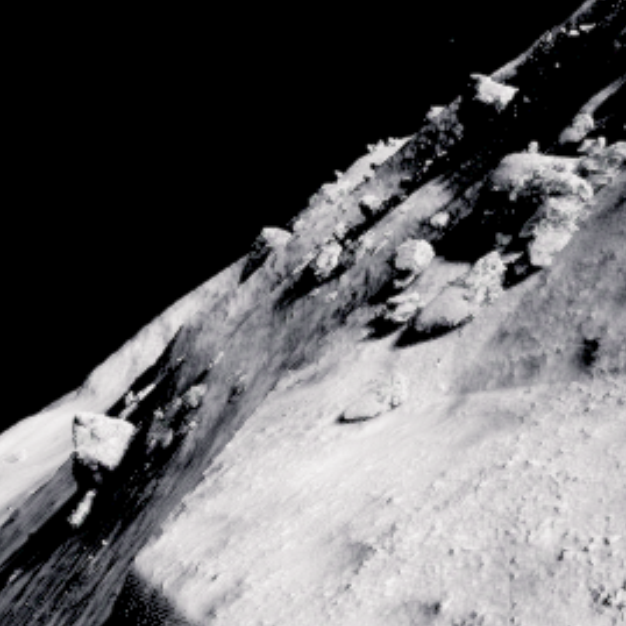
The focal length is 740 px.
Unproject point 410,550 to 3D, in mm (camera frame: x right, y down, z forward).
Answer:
(734, 1685, 5432)

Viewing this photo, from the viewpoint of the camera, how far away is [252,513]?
26.3 ft

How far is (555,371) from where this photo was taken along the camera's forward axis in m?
7.80

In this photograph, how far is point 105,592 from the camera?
82.4 feet

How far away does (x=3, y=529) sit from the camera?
258 ft

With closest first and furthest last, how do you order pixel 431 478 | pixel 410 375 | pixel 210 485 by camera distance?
pixel 431 478 < pixel 210 485 < pixel 410 375

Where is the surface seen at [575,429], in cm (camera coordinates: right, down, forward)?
(220, 97, 600)

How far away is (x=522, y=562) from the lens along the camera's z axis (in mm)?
4445

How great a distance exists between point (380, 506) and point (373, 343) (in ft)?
18.6

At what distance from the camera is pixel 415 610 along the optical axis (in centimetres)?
455

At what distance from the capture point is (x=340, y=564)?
5.73 metres

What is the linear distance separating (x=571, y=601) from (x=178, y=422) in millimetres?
34447

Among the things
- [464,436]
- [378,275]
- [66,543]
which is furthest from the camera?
[66,543]

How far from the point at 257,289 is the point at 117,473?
3522 centimetres

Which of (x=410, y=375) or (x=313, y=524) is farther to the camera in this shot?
(x=410, y=375)

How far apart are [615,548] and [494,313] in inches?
270

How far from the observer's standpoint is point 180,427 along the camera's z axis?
3628 cm

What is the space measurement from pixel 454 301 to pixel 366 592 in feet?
22.1

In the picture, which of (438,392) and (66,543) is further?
(66,543)

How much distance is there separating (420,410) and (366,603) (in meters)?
4.66

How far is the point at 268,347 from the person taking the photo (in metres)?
35.1

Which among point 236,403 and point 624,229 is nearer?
point 624,229

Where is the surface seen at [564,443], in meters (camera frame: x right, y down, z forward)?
(2.04, 1.05, 5.85)
